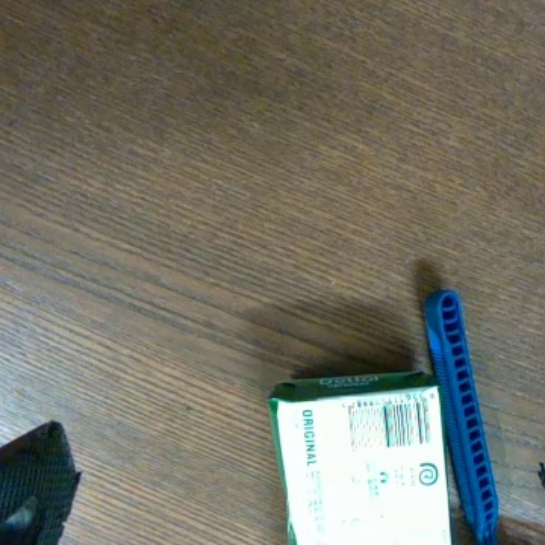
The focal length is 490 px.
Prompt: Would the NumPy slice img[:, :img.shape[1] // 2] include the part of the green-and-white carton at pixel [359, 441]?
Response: no

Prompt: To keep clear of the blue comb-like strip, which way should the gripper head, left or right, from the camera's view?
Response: left

